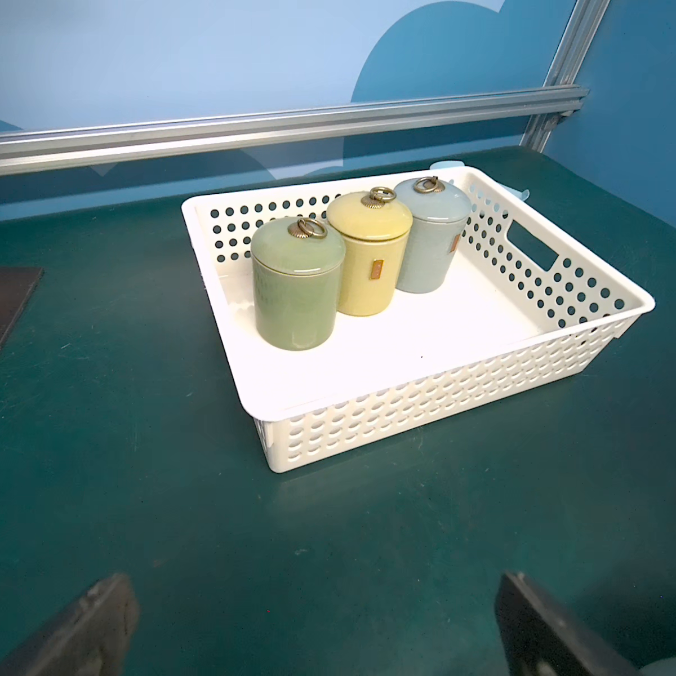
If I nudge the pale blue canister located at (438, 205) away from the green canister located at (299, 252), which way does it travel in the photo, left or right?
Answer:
right
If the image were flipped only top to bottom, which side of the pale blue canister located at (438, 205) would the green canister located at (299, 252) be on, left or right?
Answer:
left
